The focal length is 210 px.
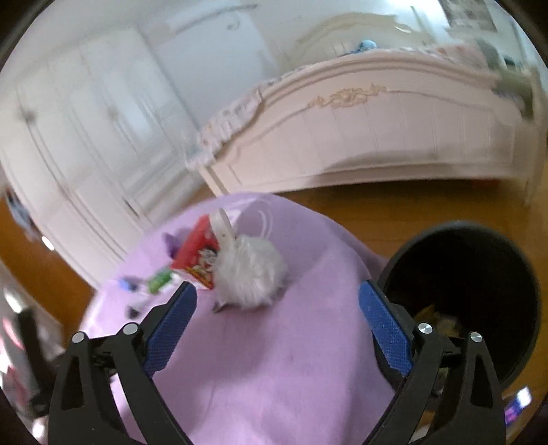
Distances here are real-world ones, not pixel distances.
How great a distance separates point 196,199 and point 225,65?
186.2 cm

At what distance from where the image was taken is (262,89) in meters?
0.75

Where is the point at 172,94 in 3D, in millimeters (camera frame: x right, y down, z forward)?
(-1306, -1698, 2077)

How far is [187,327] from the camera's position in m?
0.21

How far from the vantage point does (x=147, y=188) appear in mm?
1958

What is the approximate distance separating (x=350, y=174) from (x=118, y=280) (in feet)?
3.22

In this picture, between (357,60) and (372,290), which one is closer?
(372,290)

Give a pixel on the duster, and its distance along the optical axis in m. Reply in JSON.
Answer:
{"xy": [250, 274], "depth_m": 0.174}

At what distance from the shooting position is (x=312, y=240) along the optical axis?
223 millimetres

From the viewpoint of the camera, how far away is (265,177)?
1.18 meters

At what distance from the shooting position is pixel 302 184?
1.12 m

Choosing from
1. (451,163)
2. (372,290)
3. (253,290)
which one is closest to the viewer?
(372,290)

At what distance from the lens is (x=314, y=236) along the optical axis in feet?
0.74

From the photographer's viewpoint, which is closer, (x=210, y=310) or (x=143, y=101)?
(x=210, y=310)

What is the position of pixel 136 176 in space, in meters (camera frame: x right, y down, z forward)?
(-1.464, -0.546, 1.842)

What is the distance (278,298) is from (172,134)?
2.62 meters

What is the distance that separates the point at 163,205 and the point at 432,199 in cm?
239.4

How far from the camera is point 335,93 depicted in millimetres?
676
